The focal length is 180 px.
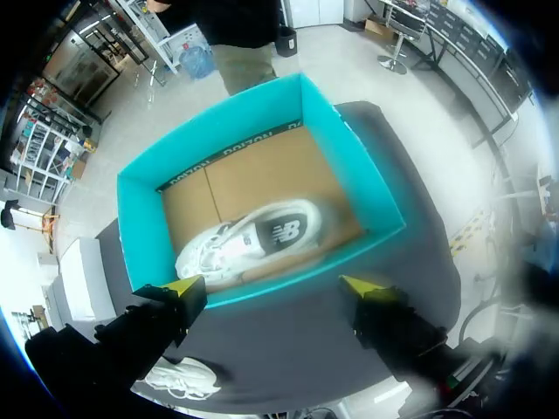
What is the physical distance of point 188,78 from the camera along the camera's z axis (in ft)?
5.261

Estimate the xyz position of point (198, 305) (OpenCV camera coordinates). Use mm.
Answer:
(-46, 58, 97)

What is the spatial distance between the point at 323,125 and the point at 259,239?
21.7 cm

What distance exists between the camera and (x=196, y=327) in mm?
343

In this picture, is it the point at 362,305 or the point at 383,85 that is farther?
the point at 383,85

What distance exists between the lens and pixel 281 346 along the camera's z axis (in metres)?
0.311

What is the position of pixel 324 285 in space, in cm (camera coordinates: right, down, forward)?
(9.7, 14.2, 32.3)

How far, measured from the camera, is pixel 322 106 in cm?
24.6

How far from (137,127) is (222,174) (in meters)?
2.205

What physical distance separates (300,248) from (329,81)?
1.633 metres

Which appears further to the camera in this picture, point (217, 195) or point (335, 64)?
point (335, 64)

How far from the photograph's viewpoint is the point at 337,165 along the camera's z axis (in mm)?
317

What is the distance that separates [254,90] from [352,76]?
165.0 centimetres

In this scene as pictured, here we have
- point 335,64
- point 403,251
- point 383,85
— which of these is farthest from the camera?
point 335,64

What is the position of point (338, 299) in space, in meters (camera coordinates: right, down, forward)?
(0.126, 0.171, 0.313)

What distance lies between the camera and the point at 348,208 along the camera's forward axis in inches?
13.19

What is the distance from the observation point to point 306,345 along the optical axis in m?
0.304

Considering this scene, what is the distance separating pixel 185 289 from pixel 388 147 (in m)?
0.451

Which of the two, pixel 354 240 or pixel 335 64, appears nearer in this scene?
pixel 354 240

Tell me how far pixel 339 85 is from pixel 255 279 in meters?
1.641

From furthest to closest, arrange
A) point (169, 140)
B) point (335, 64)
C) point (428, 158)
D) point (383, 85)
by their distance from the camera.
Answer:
point (335, 64) → point (383, 85) → point (428, 158) → point (169, 140)

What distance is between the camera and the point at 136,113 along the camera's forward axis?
67.39 inches

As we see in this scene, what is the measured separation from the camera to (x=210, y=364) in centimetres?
32.0
